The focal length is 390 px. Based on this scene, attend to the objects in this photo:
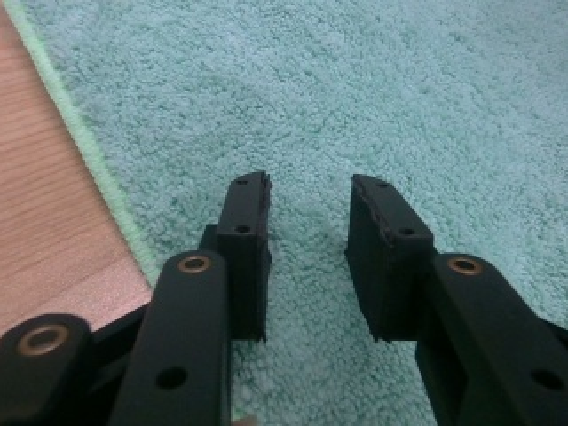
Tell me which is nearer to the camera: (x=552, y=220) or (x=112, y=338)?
(x=112, y=338)

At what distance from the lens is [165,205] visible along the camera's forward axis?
99 millimetres

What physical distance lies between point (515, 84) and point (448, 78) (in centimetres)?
3.4

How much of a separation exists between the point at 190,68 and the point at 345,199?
0.216 feet

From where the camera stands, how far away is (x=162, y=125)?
11.0cm

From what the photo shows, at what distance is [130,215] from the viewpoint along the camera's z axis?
0.102 meters

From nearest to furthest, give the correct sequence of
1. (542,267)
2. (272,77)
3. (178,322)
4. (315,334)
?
1. (178,322)
2. (315,334)
3. (542,267)
4. (272,77)

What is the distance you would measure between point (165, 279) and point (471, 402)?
0.052 m

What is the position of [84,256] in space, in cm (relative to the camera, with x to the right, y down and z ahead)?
(-5.3, 1.1, 10.1)

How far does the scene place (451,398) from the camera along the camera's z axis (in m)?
0.064

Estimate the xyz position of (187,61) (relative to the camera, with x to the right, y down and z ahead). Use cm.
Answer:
(-3.2, -5.0, 12.6)

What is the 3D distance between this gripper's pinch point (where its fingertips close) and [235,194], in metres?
0.024

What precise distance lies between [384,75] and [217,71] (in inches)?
2.49

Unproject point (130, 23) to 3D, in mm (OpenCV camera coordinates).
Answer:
(-51, -63, 127)

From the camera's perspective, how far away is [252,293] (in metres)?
0.077

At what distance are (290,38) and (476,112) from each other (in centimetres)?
7.6

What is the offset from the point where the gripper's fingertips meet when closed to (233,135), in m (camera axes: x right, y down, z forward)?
(-0.020, -0.018, 0.006)

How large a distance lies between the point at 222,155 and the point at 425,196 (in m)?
0.062

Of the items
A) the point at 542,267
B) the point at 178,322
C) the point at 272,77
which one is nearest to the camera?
the point at 178,322

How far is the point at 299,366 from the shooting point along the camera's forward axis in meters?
0.087

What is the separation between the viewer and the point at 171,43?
0.128 meters

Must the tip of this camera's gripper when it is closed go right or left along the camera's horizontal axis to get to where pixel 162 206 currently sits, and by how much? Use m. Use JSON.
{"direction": "left", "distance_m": 0.036}

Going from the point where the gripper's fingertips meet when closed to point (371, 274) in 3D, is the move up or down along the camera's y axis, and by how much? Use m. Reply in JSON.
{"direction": "down", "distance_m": 0.018}

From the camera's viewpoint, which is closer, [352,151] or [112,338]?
[112,338]

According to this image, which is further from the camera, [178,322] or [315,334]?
[315,334]

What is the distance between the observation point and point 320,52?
144mm

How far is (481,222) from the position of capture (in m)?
0.115
